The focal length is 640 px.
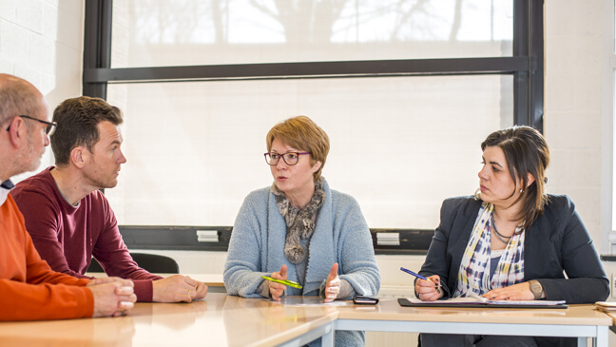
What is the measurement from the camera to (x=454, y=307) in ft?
6.70

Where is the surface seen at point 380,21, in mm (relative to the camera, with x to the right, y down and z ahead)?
(426, -890, 3752)

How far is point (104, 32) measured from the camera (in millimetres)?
4043

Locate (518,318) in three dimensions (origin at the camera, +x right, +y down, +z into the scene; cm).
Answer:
(60, 42, 183)

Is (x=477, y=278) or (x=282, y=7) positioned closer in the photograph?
(x=477, y=278)

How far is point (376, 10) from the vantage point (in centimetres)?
377

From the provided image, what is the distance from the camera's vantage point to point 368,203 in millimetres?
3670

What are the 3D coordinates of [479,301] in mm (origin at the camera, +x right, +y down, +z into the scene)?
(555, 415, 2072)

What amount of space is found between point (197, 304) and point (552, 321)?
1.06 m

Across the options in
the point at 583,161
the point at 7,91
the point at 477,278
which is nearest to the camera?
the point at 7,91

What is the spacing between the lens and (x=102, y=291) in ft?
5.36

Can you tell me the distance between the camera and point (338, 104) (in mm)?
3729

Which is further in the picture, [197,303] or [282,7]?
[282,7]

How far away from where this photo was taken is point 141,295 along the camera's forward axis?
2.00 metres

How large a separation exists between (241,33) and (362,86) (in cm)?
82

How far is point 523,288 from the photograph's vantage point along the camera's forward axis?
85.7 inches

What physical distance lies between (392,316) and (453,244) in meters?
0.69

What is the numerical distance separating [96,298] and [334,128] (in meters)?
2.29

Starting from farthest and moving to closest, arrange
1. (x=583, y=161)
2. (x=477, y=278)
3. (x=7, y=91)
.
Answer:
(x=583, y=161) > (x=477, y=278) > (x=7, y=91)

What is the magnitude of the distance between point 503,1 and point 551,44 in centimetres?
40

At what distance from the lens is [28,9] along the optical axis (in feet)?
11.5

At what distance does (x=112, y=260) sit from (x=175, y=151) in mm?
1410

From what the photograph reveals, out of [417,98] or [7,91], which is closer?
[7,91]
